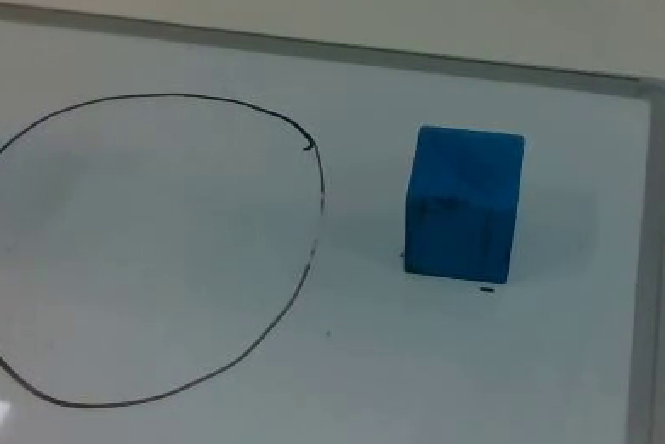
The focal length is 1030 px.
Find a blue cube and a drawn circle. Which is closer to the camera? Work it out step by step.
Blue cube: at (466, 172), depth ~ 45.8 cm
Drawn circle: at (138, 240), depth ~ 50.4 cm
Comparison: 45.8 < 50.4
Closer: blue cube
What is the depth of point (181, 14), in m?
0.632
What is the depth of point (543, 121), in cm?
55.7
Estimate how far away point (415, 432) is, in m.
0.430
